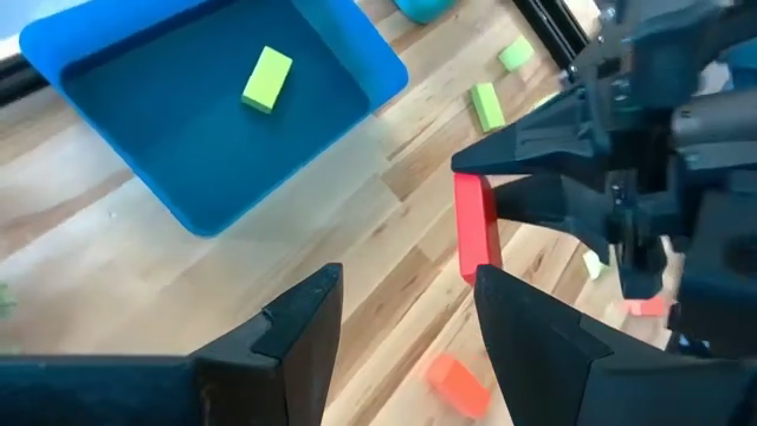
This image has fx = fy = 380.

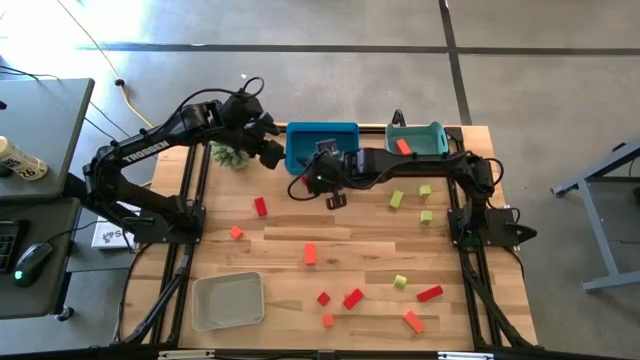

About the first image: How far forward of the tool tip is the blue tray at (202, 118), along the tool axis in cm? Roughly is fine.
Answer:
27
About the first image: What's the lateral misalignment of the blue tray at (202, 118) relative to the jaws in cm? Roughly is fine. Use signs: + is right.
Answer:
-18
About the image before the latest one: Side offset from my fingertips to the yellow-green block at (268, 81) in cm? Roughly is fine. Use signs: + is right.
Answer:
-12
